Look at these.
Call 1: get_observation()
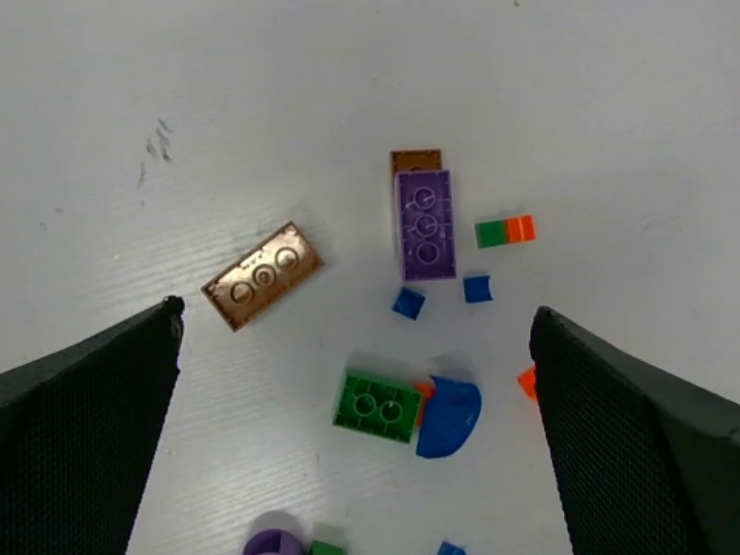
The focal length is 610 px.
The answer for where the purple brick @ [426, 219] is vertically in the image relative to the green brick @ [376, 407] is up.
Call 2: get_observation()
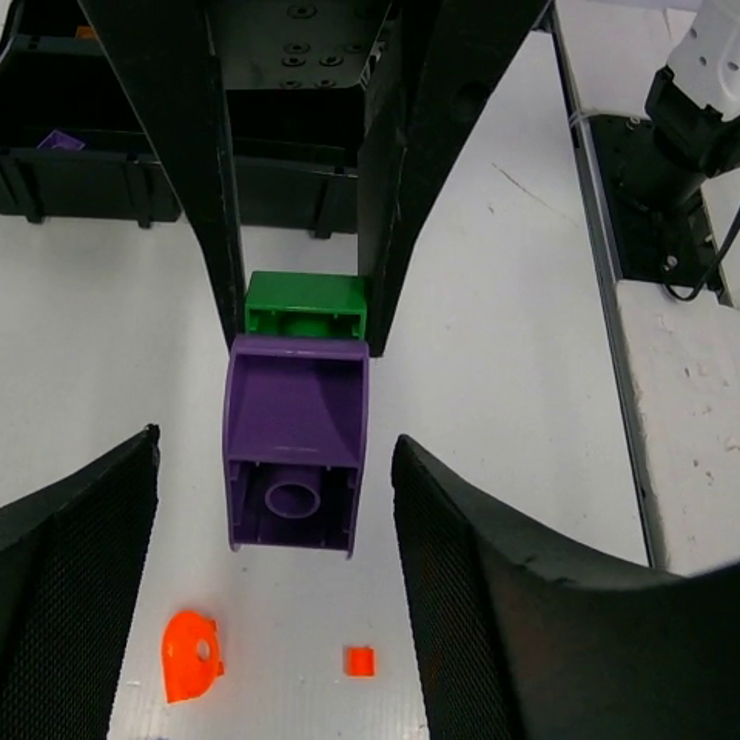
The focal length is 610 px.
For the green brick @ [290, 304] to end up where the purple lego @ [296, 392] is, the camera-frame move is 2 mm to the right, 22 mm down and 13 mm back.
